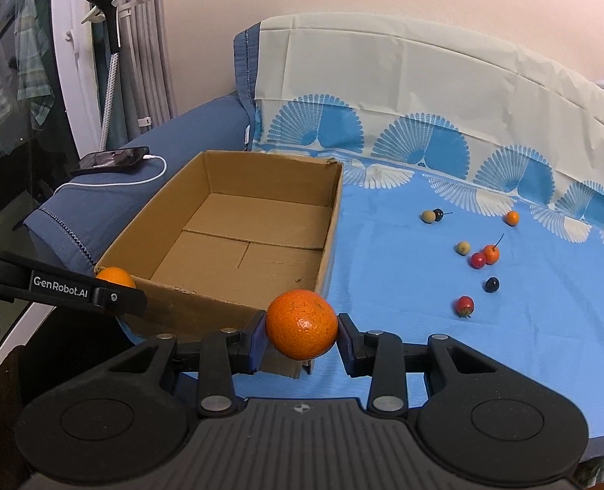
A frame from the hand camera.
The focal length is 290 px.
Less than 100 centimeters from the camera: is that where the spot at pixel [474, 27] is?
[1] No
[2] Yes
[2] Yes

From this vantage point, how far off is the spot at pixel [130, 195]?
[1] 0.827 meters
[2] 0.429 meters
[2] 0.429 meters

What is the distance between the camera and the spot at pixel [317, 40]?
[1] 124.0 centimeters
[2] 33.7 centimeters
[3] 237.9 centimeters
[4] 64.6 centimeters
[4] 64.6 centimeters

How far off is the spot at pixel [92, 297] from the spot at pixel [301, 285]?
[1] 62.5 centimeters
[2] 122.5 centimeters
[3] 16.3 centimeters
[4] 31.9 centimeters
[4] 31.9 centimeters

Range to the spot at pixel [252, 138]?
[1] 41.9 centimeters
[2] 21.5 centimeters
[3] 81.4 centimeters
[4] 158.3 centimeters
[3] 81.4 centimeters

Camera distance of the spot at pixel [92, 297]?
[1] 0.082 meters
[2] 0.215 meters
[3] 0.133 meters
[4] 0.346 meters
[3] 0.133 meters

